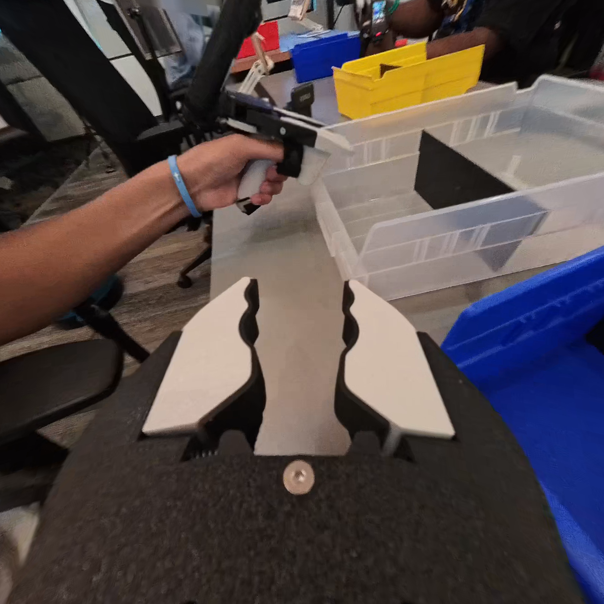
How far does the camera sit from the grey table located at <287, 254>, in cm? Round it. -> The camera sees the grey table located at <287, 254> at a depth of 32 cm.
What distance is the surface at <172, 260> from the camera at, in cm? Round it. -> Measured from the camera, the surface at <172, 260> is 154 cm away.
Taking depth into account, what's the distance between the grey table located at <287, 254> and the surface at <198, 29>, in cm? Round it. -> The segment joining the grey table located at <287, 254> and the surface at <198, 29> has a length of 193 cm.
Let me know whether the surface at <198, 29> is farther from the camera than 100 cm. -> Yep.
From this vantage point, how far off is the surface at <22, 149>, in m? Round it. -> From the viewpoint of this photo, the surface at <22, 149> is 0.31 m away.
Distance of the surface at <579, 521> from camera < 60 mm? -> Nope.
